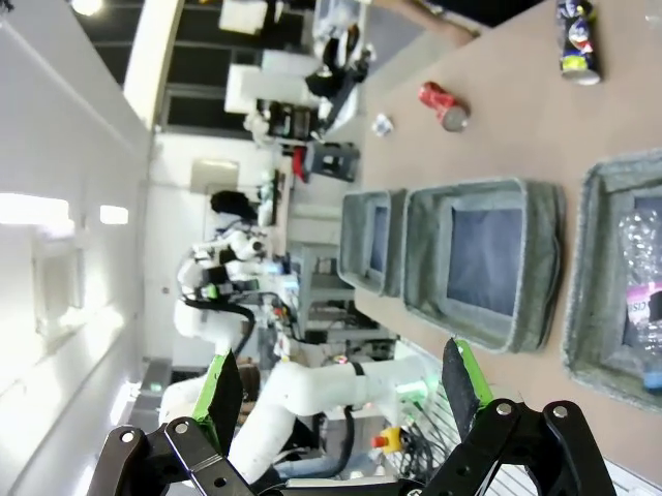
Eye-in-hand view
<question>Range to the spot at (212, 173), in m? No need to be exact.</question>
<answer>It's 5.26m away.</answer>
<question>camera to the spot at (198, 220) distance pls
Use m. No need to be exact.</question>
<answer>That's 5.25m.</answer>
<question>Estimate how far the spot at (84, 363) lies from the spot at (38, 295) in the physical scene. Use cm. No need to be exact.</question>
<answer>I'd say 100cm.</answer>
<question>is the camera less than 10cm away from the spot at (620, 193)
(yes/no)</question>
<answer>No.</answer>
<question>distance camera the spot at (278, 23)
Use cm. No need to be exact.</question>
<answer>That's 441cm.</answer>
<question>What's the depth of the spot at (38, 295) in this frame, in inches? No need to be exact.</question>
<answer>Somewhere near 80in.</answer>
